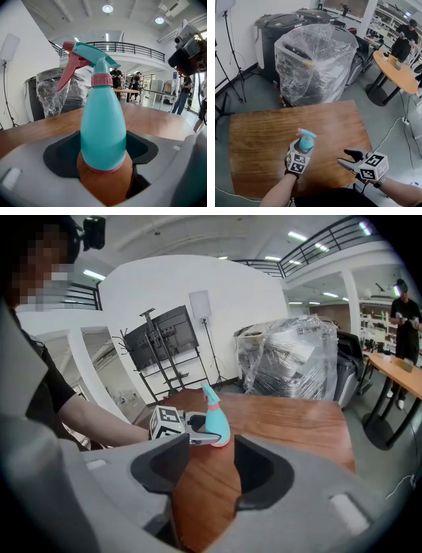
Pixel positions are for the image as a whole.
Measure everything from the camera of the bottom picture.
[INFO] 3D dist the spot at pixel (172,429) to the bottle at (216,419): 12 cm.
[INFO] the spot at pixel (172,429) vs the bottle at (216,419) nearer: The spot at pixel (172,429).
[INFO] depth to the spot at pixel (194,298): 109 cm.
